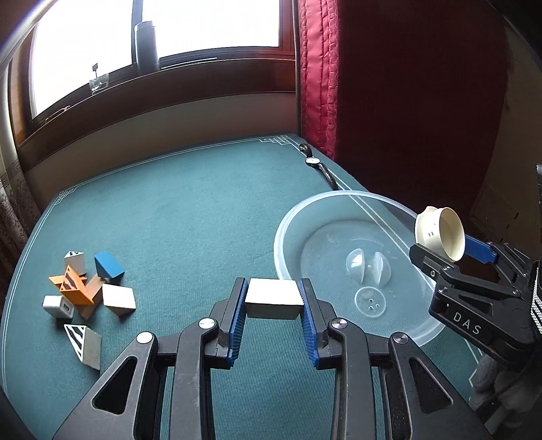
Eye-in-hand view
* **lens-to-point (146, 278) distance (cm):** 21.2
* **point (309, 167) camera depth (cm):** 40.9
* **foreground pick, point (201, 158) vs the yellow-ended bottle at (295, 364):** not visible
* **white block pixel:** (273, 298)
